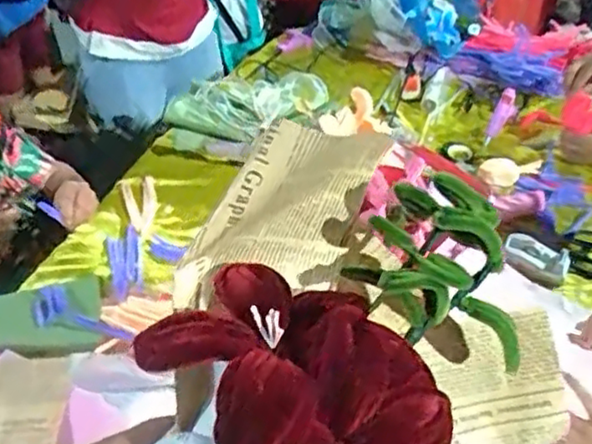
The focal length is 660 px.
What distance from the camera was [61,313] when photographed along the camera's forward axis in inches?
39.94

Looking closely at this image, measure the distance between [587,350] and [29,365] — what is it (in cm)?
76.9

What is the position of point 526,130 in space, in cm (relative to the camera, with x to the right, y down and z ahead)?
(49.3, -19.5, 140.7)

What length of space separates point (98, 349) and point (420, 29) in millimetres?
1047

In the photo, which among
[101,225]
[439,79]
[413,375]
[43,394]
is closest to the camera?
[413,375]

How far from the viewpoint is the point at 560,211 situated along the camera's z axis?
3.778 ft

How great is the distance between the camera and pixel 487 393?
42.6cm

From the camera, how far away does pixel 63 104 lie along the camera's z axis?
2353mm

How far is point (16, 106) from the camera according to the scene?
235.5 cm

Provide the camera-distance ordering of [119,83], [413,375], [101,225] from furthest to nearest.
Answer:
[119,83] > [101,225] > [413,375]

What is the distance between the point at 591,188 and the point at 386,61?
0.571 metres

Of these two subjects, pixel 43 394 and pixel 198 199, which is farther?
pixel 198 199

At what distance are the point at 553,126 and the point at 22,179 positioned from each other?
108.3cm

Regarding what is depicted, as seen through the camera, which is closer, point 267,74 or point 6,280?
point 6,280

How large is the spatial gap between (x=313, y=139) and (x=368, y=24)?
1.365 m

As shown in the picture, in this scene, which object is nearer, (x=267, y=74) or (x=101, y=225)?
(x=101, y=225)

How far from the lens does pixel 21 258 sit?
51.11 inches

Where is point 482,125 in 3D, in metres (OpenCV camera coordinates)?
(0.414, -0.215, 1.461)

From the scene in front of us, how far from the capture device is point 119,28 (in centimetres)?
166.0

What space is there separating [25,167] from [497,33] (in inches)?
41.18

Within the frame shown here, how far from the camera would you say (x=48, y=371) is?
86.5 centimetres

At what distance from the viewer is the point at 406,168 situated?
1.081 meters

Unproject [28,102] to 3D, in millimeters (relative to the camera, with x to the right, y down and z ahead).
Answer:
(-929, -416, 2358)
